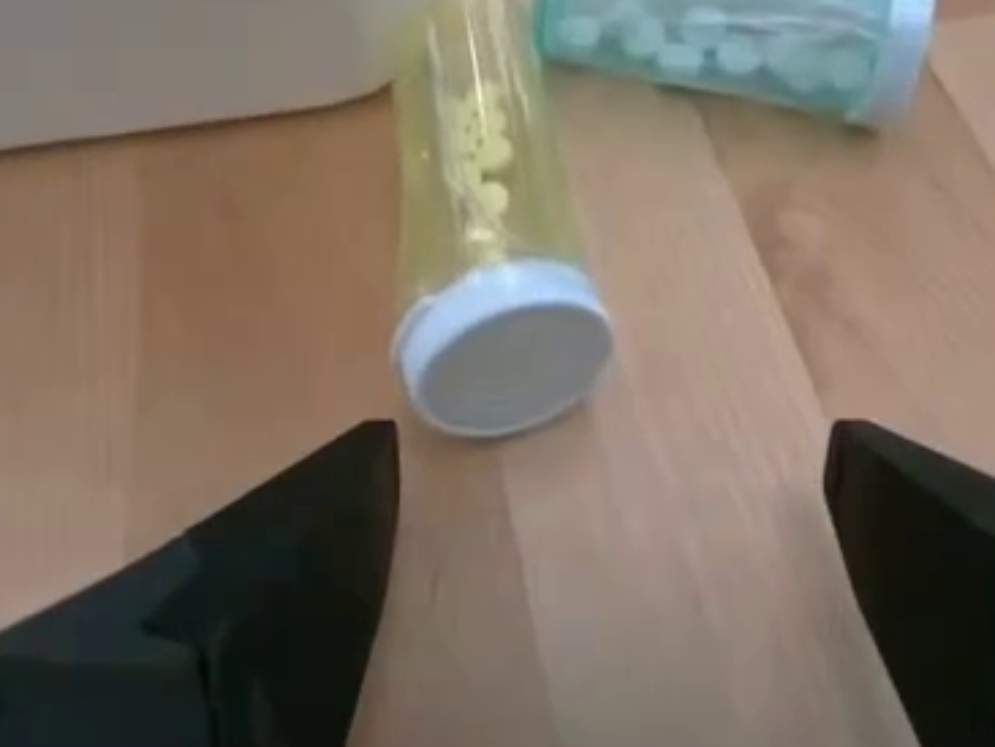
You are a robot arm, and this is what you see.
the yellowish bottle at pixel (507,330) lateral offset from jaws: 1.6 cm to the left.
